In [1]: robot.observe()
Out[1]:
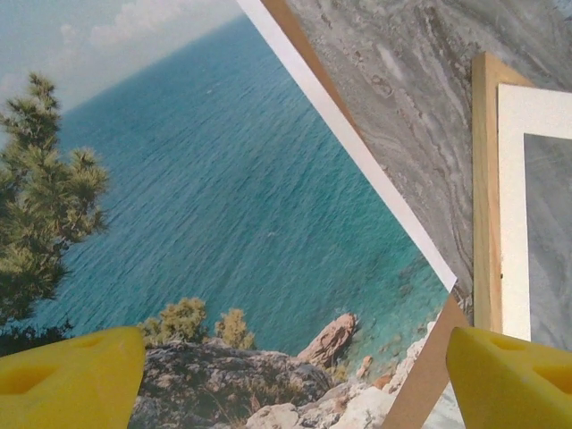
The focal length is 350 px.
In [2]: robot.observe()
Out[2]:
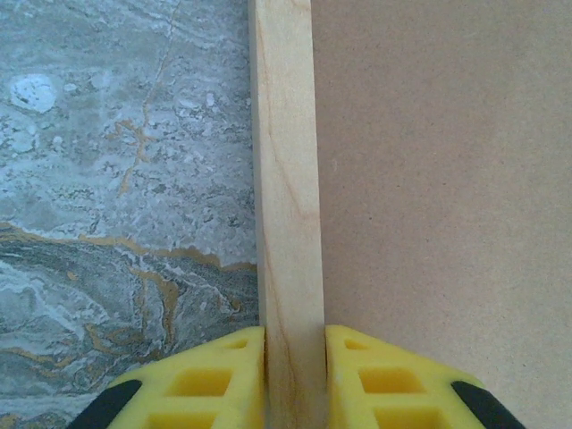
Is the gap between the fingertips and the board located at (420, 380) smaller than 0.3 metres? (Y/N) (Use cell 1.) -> Y.
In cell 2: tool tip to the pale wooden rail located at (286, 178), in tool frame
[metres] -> The pale wooden rail located at (286, 178) is 0.002 metres left, 0.043 metres up and 0.012 metres forward.
